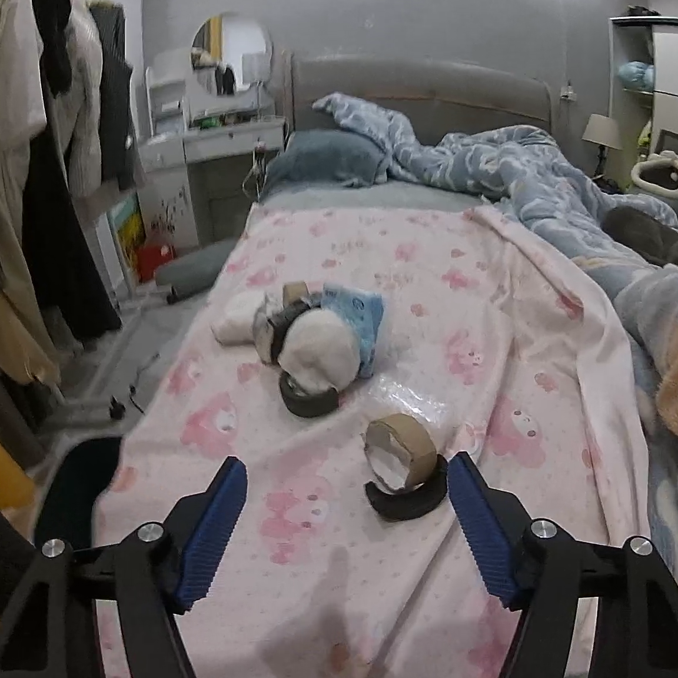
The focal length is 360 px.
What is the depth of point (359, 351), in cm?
27.6
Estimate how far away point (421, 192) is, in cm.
94.4
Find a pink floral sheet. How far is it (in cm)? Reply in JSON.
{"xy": [335, 615], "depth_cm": 14.0}
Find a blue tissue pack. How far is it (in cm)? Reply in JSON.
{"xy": [358, 308], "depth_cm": 28.4}
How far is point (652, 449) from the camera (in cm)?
19.3
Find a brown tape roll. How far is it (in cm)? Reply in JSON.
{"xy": [401, 454], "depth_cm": 20.2}
